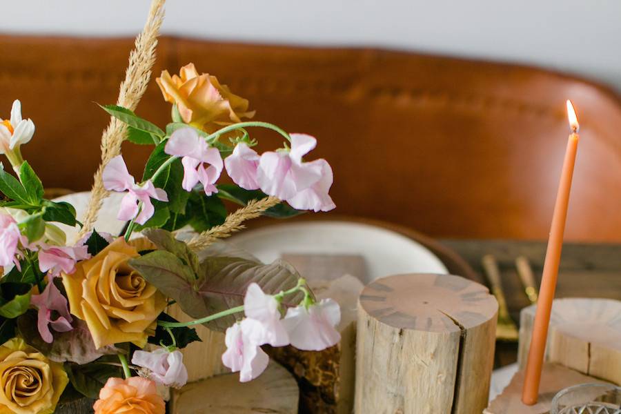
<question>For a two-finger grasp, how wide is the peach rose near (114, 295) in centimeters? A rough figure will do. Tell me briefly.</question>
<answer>I'd put it at 7 cm.</answer>
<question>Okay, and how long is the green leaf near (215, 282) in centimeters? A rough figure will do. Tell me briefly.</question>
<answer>It measures roughly 12 cm.</answer>
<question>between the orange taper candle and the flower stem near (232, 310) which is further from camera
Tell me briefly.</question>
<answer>It would be the orange taper candle.</answer>
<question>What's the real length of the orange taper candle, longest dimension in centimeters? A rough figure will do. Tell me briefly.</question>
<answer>Looks like 23 cm.</answer>
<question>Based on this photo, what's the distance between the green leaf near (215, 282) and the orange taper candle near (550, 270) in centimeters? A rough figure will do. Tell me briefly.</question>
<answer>Somewhere around 25 cm.</answer>
